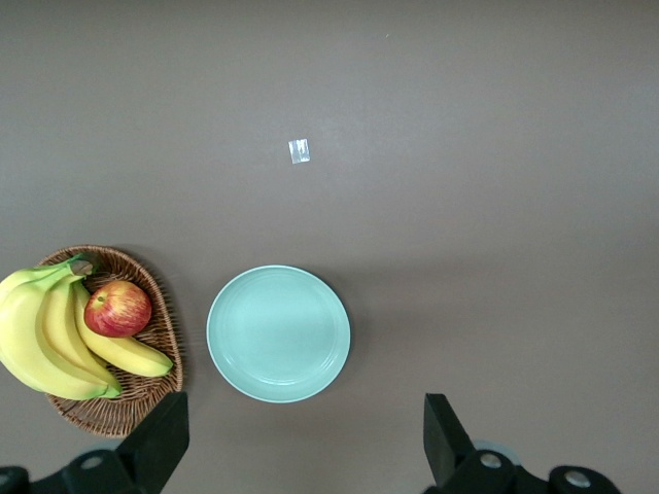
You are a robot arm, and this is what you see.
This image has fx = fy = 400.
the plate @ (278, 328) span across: 20 cm
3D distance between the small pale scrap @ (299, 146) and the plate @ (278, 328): 26 cm
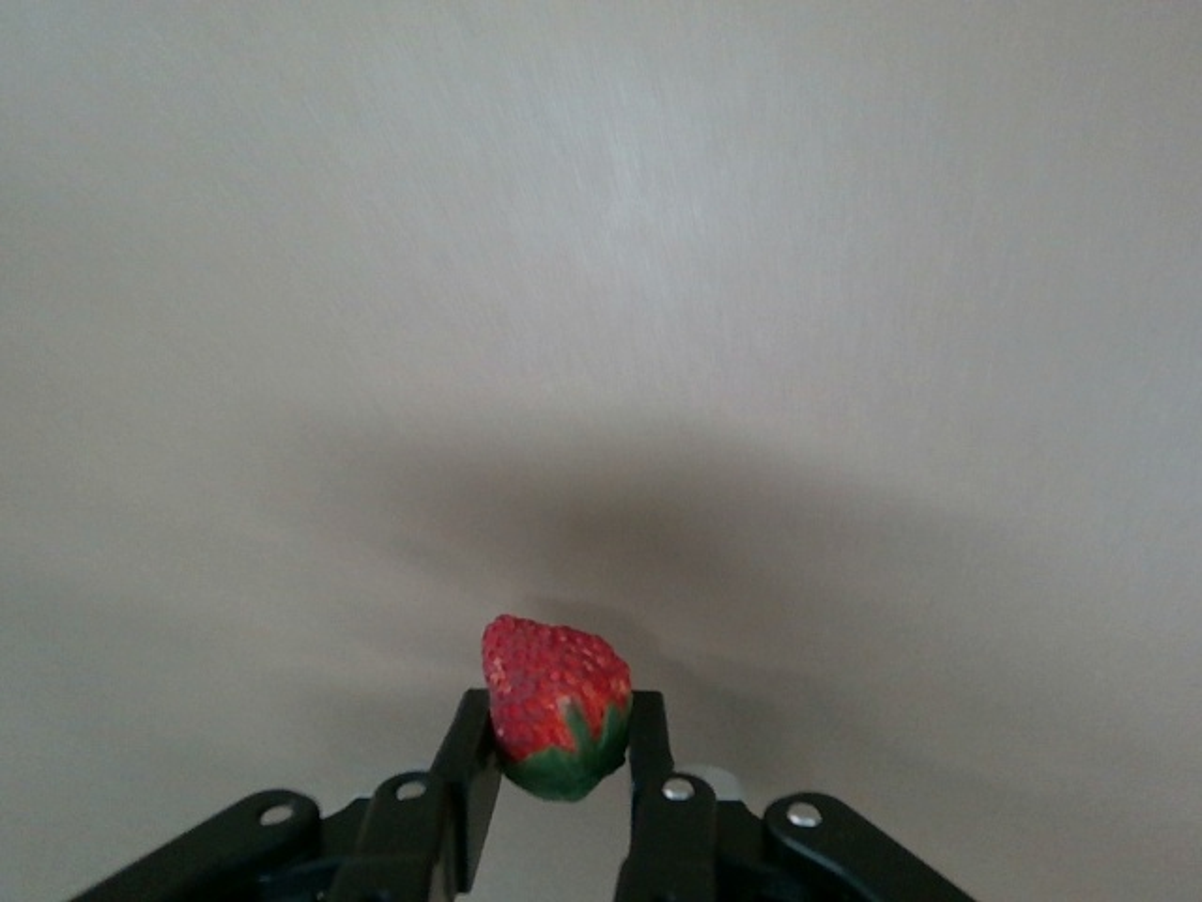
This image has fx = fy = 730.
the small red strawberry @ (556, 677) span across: 3 cm
